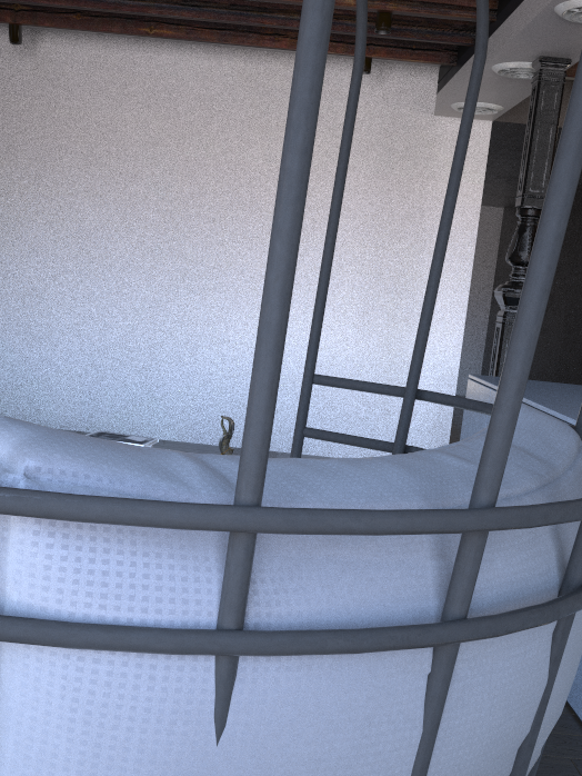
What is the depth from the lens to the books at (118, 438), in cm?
401.8
